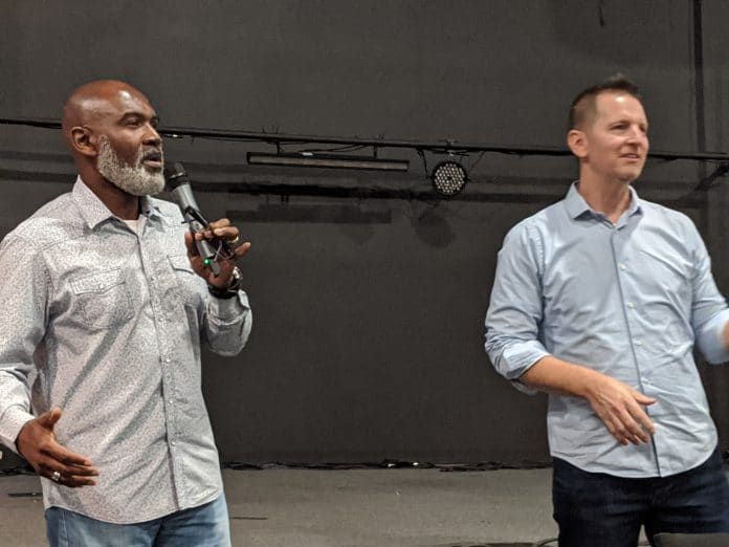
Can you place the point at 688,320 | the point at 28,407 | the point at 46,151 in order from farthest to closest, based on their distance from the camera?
the point at 46,151 → the point at 688,320 → the point at 28,407

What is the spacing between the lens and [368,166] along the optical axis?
20.7 feet

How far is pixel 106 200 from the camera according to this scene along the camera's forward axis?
175 centimetres

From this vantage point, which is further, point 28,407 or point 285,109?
point 285,109

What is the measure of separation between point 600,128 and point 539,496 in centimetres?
386

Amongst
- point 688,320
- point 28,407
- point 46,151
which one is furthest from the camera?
point 46,151

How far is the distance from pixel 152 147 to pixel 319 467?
4877 mm

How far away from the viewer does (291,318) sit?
6.52 m

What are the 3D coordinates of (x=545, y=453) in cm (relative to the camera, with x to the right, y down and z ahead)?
(137, 137, 686)

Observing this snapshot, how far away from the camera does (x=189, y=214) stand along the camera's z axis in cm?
166

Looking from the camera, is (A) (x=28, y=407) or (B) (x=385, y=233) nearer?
(A) (x=28, y=407)

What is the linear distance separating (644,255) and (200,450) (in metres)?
0.99

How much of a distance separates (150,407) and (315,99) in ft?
17.1

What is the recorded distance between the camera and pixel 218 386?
21.0ft

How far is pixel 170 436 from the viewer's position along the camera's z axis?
1667 mm

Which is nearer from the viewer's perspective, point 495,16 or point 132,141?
point 132,141

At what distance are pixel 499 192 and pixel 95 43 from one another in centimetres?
314

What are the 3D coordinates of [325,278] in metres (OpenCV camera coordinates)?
(-0.29, 0.03, 6.57)

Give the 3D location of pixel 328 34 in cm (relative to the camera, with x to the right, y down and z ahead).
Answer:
(-27, -177, 666)

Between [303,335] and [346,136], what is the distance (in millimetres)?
1497

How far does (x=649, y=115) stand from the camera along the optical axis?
712 centimetres

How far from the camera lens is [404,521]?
4.59 meters

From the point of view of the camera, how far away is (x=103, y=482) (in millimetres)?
1592
